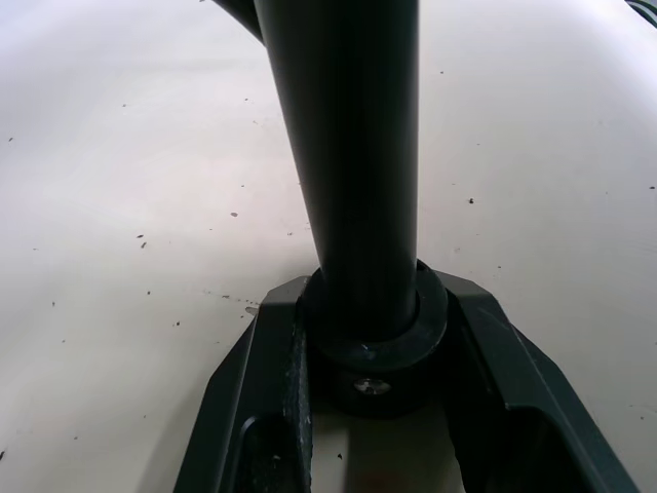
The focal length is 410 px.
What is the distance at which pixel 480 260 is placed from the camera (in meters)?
0.113

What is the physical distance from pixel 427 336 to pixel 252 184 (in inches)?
3.45

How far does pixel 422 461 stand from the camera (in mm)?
79

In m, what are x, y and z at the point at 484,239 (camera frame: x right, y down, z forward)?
(0.046, -0.002, 0.117)

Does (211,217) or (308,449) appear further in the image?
(211,217)

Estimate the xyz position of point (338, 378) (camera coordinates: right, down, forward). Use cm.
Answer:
(0.2, 2.4, 7.3)

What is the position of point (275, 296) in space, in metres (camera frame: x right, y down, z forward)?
(-0.010, 0.010, 0.078)

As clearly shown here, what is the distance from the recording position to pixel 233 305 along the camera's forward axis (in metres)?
0.108

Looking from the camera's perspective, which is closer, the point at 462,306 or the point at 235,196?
the point at 462,306

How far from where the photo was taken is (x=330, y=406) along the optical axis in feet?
0.274

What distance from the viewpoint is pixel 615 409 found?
0.085m

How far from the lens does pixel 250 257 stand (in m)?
0.118

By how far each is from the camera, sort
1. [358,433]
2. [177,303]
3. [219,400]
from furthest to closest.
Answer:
[177,303] → [358,433] → [219,400]

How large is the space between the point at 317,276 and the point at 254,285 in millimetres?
37

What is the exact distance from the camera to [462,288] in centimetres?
7.8

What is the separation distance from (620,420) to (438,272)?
0.049 meters

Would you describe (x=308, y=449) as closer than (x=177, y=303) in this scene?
Yes

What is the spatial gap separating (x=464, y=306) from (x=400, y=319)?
0.012m

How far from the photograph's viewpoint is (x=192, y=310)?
108mm

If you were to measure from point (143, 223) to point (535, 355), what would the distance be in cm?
11.6

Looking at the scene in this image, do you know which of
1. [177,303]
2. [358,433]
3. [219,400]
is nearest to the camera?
[219,400]

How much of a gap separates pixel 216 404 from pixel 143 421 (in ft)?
0.134

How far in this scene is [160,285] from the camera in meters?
0.115
